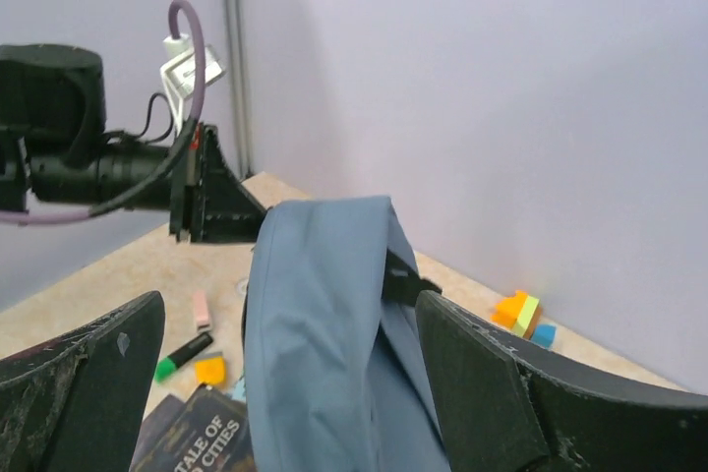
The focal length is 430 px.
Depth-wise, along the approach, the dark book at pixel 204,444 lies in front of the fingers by 6.1cm.
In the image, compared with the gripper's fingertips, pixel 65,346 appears lower.
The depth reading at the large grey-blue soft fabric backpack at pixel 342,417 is 26.0cm.
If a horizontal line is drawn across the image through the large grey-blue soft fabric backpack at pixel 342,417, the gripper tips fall above it.
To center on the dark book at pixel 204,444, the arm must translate left.
